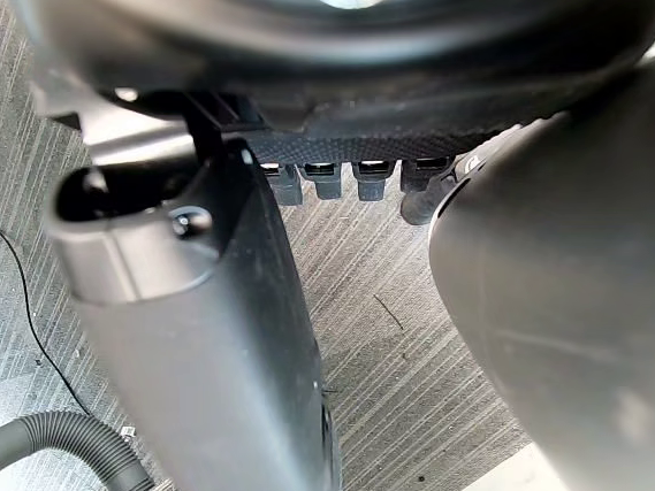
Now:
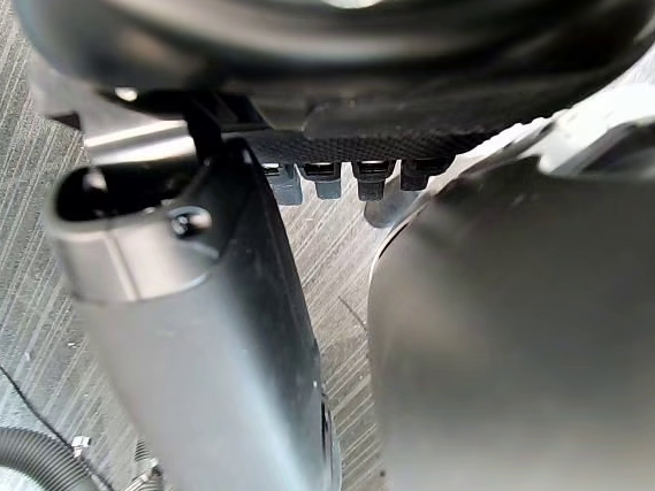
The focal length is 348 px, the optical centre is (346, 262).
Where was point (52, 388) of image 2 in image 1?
[100, 383]
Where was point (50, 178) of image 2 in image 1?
hidden
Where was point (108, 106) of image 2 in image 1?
moved
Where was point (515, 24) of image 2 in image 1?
on the gripper
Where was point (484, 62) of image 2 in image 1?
on the gripper
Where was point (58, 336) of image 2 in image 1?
hidden
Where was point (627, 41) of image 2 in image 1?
on the gripper
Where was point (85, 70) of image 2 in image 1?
on the gripper
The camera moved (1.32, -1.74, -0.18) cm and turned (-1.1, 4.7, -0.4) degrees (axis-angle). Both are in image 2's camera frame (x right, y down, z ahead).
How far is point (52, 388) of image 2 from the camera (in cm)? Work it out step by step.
Match in image 1: (100, 383)
Lens distortion: small
Corrected for the turn = (100, 383) rotated by (1.1, -4.7, 0.4) degrees = (55, 381)
Parallax in y = 381 - 388 = -7 px, too small to triangulate
Depth ≈ 83.8 cm
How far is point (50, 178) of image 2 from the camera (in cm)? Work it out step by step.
Match in image 1: hidden, so can't triangulate
Depth ≈ 70.4 cm
